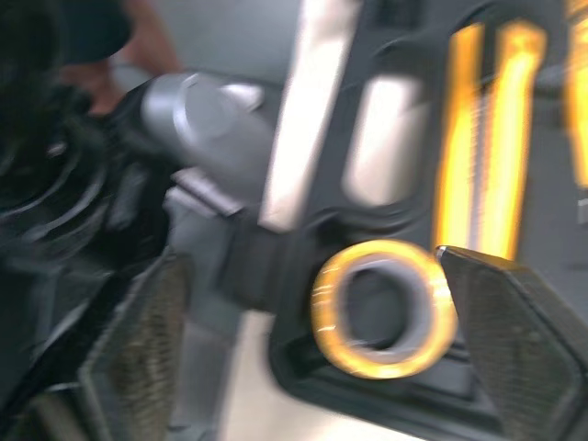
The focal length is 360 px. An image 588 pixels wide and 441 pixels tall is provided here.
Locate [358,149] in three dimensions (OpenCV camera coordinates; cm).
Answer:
(3.1, -3.5, 17.1)

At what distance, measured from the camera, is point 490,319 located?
7.5cm

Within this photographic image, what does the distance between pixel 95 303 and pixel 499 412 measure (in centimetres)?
8.2

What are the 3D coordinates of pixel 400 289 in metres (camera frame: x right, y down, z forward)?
(0.041, 0.025, 0.138)

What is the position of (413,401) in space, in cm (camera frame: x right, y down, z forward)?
(4.1, 6.1, 12.4)

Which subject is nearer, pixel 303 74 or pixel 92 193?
pixel 303 74

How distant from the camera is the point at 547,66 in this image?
0.527 ft

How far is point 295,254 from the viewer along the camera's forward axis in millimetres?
146

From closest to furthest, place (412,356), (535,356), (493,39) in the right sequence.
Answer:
(535,356) → (412,356) → (493,39)

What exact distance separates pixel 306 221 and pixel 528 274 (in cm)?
9.1

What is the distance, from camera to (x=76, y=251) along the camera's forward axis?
26.1 cm

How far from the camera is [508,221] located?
14.1 cm

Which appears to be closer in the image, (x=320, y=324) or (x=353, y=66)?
(x=320, y=324)

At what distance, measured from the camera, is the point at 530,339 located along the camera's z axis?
6.2 cm

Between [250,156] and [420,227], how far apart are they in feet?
0.87

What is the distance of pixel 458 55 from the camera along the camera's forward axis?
16.8 centimetres

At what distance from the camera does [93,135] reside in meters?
0.27

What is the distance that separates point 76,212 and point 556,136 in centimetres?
28.4

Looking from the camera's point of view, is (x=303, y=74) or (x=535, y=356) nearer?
(x=535, y=356)

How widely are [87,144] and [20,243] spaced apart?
82mm

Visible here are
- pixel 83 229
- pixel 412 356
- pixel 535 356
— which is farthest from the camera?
pixel 83 229

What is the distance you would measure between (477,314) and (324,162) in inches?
3.90

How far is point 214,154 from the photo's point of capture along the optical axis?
14.07 inches
